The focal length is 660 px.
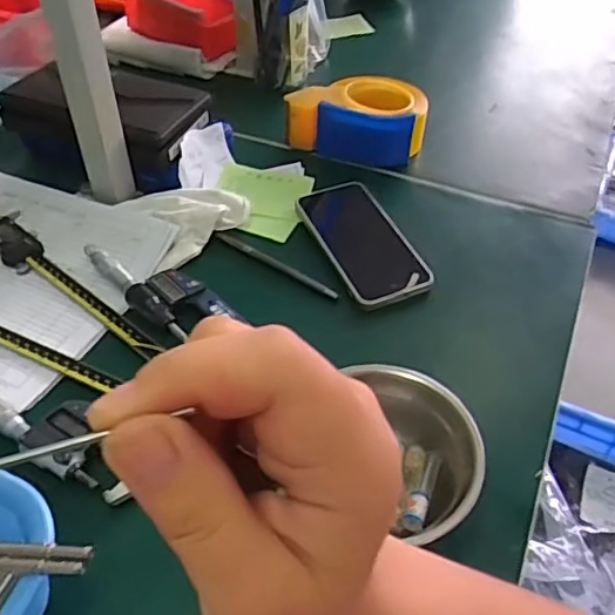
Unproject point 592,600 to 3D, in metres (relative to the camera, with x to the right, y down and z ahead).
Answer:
(0.313, 0.322, 0.728)

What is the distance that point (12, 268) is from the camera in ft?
1.913

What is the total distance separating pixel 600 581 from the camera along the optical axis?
0.717 metres

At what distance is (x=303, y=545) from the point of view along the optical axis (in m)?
0.157

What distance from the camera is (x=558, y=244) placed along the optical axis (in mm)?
587

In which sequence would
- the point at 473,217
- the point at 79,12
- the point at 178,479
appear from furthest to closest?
the point at 473,217 > the point at 79,12 > the point at 178,479

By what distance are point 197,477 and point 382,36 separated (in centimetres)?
97.8

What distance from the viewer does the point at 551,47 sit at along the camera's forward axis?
0.914 m

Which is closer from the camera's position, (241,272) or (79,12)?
(79,12)

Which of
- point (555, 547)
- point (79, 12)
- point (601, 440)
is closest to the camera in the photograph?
point (79, 12)

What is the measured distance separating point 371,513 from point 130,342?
0.411 meters

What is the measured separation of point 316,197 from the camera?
626 mm

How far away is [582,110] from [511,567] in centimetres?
52.7

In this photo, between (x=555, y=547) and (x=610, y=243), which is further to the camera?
(x=610, y=243)

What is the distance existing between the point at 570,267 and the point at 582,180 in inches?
6.48

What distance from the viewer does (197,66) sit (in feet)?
2.606

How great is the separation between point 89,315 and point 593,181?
51.2 cm

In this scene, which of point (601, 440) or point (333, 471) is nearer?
point (333, 471)

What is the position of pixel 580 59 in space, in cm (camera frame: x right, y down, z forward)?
(35.0, -31.9, 84.0)

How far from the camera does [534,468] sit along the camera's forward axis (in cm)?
45.4

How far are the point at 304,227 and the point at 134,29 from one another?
0.412 m

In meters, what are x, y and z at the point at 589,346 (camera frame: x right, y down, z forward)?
(0.703, 0.098, 1.639)

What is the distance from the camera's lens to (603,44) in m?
0.859
